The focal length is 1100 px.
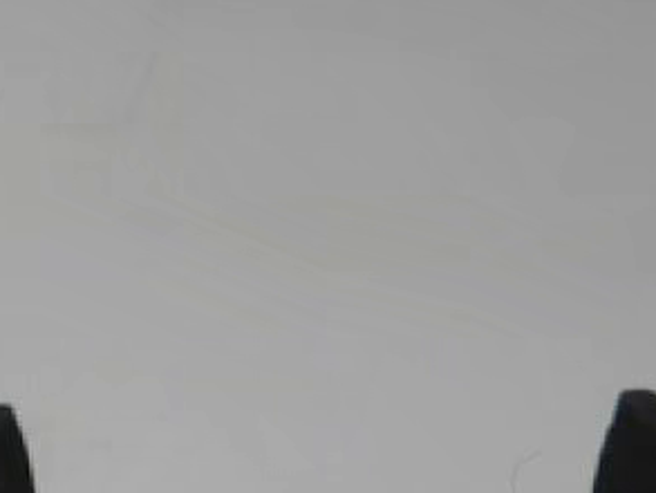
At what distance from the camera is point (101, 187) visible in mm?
418

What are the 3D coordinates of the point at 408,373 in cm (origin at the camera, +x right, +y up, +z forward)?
(2.7, -4.3, 37.1)

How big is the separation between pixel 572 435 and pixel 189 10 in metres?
0.25

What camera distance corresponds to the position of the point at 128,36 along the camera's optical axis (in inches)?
18.39

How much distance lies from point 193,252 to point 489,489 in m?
0.14

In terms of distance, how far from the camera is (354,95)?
0.45 metres

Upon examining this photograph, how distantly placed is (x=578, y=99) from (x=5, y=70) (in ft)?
0.77

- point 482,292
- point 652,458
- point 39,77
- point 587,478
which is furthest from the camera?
point 39,77

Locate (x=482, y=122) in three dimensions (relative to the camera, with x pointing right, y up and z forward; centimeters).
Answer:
(6.2, 5.0, 44.1)

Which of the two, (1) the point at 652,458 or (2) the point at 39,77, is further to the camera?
(2) the point at 39,77

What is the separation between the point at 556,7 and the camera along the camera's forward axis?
19.03 inches

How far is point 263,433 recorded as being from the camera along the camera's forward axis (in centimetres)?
35.6

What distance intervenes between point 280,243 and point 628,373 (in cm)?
13.1

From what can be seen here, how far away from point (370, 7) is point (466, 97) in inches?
2.60

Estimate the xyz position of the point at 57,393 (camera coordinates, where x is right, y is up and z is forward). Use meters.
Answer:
(-0.090, -0.049, 0.364)

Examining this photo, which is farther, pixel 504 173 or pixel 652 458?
pixel 504 173

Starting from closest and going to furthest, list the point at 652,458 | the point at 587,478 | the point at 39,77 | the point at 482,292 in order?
the point at 652,458, the point at 587,478, the point at 482,292, the point at 39,77

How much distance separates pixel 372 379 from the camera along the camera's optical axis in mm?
369

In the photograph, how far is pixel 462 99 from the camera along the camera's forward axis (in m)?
0.45

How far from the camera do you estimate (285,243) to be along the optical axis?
1.323 feet

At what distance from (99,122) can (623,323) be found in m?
0.21

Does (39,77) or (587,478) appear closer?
(587,478)

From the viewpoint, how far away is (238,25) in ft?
1.55
